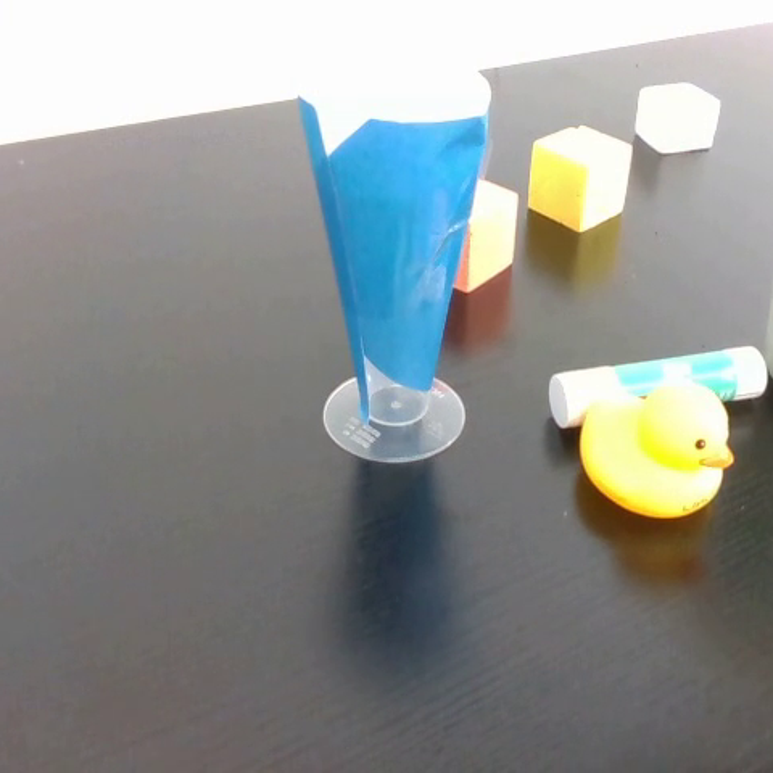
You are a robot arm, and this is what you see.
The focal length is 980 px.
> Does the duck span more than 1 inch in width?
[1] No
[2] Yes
[2]
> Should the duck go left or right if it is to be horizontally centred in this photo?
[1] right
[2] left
[2]
